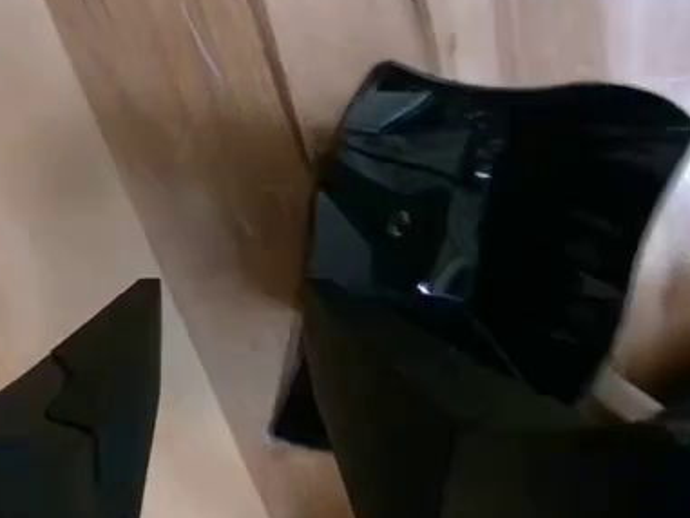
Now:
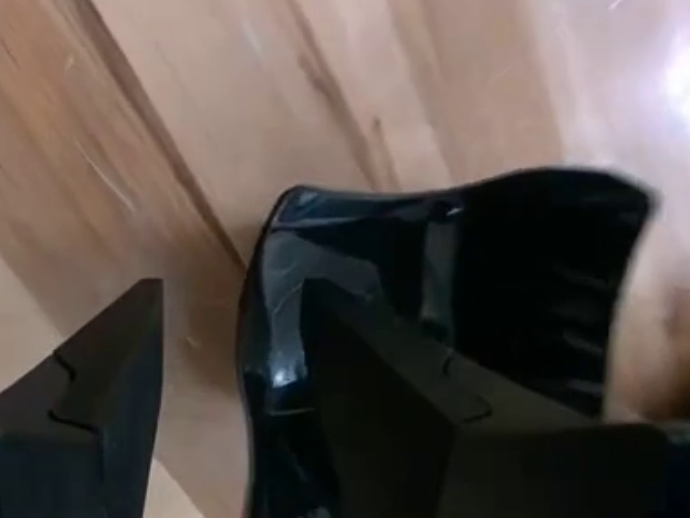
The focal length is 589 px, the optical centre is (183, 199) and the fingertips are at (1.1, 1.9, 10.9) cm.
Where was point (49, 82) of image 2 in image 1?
out of view
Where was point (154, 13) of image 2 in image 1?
out of view
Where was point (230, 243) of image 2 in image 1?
[300, 134]
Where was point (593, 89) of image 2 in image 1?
[647, 43]
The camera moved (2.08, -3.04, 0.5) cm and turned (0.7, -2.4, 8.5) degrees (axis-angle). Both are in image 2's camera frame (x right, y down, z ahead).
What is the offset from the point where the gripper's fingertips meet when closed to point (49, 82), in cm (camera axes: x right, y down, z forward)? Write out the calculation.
Match in image 1: out of view, so can't triangulate
Estimated depth ≈ 11.9 cm
Right of the camera = (x − centre x) × depth / focal length = (49 − 183) × 11.9 / 589 = -2.7 cm
Down from the camera = (y − centre y) × depth / focal length = (82 − 199) × 11.9 / 589 = -2.4 cm
Offset = (right, down, depth) − fingertips = (-2.7, -2.4, 11.9) − (1.1, 1.9, 10.9) = (-3.8, -4.3, 1.0) cm
Is that point where the fingertips would close? no
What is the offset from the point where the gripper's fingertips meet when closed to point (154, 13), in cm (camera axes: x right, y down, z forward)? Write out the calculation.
Match in image 1: out of view, so can't triangulate
Estimated depth ≈ 11.9 cm
Right of the camera = (x − centre x) × depth / focal length = (154 − 183) × 11.9 / 589 = -0.6 cm
Down from the camera = (y − centre y) × depth / focal length = (13 − 199) × 11.9 / 589 = -3.8 cm
Offset = (right, down, depth) − fingertips = (-0.6, -3.8, 11.9) − (1.1, 1.9, 10.9) = (-1.7, -5.7, 1.0) cm
Is that point where the fingertips would close? no
